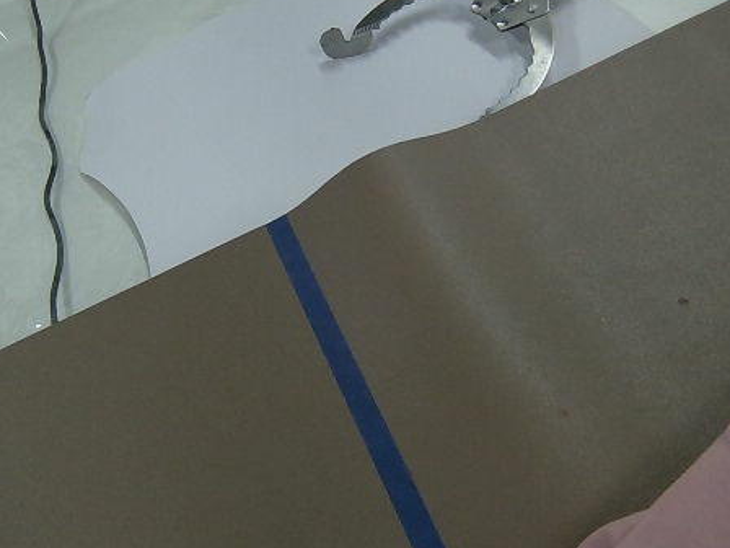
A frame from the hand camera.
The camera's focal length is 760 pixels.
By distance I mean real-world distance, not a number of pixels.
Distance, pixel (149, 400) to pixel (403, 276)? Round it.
Approximately 11 centimetres.

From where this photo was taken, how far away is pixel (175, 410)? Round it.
Approximately 29 centimetres.

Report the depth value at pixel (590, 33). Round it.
Approximately 49 centimetres.

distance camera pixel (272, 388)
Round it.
Approximately 29 centimetres.

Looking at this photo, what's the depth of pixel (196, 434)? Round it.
Approximately 29 centimetres.

